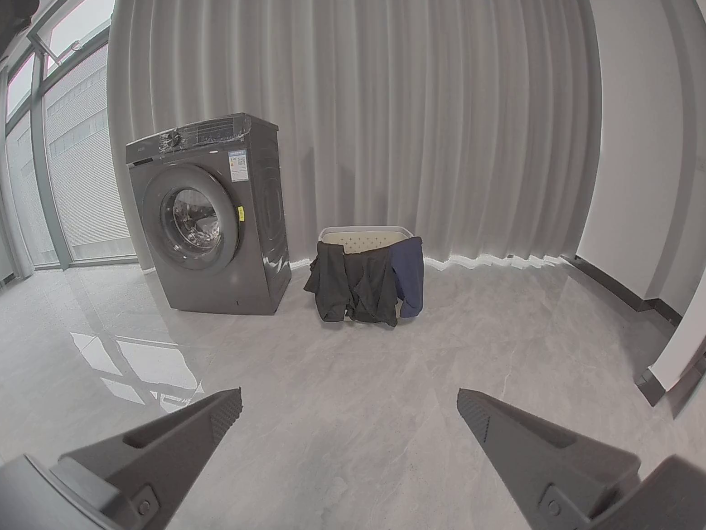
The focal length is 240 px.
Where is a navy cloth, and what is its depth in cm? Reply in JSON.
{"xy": [408, 262], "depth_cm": 81.9}
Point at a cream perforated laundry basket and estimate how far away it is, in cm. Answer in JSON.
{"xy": [359, 238], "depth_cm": 108.0}
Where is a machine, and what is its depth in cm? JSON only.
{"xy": [205, 182], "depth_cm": 76.8}
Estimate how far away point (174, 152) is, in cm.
70.7
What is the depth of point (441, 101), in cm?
106.7
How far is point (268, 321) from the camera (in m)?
1.016
